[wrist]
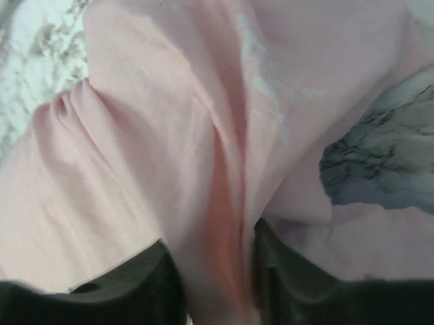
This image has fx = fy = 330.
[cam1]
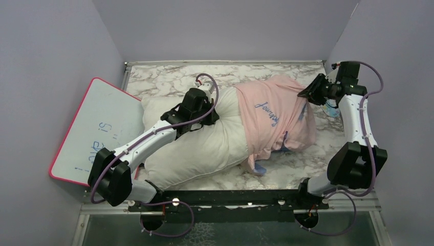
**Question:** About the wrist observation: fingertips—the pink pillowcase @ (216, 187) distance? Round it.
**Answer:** 2 centimeters

